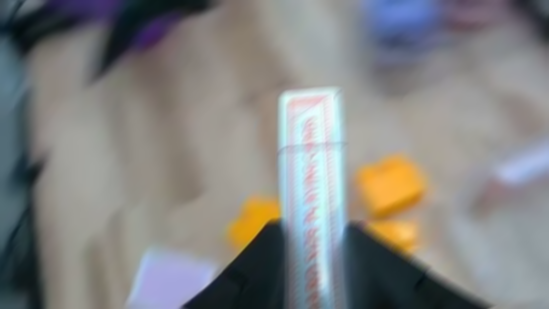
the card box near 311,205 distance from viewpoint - 106 millimeters
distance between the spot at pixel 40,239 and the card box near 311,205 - 528 millimeters
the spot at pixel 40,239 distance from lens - 516 millimeters
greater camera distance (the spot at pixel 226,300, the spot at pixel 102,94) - the spot at pixel 102,94
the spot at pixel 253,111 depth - 550 millimeters
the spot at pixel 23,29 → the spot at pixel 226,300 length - 793 millimeters
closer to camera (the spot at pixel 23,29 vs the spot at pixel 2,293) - the spot at pixel 2,293
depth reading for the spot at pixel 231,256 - 462 millimeters
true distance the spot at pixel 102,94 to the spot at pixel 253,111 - 247 millimeters
